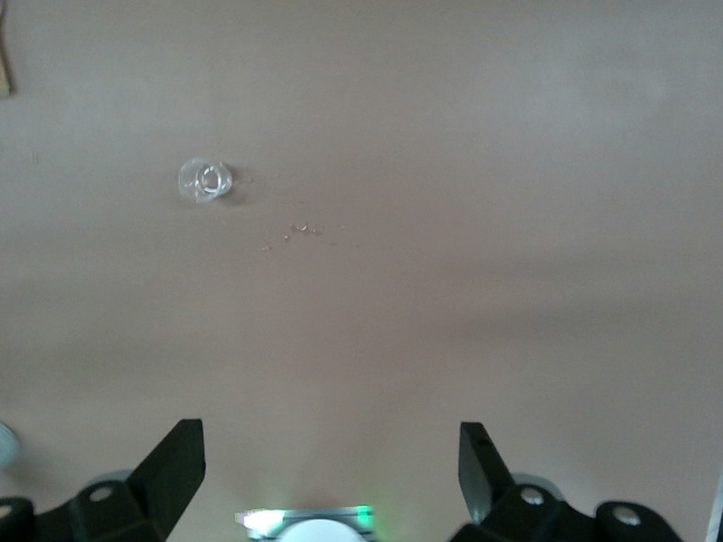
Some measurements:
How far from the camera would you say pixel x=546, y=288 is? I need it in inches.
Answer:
about 24.4 inches
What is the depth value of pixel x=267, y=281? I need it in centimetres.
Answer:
about 60.0 centimetres
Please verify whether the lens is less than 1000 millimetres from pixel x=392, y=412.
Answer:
yep
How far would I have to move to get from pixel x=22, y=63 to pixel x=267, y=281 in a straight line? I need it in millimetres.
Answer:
about 391 millimetres
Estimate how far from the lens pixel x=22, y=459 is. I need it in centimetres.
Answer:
about 65.1 centimetres
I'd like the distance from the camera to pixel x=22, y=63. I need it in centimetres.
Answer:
about 52.1 centimetres
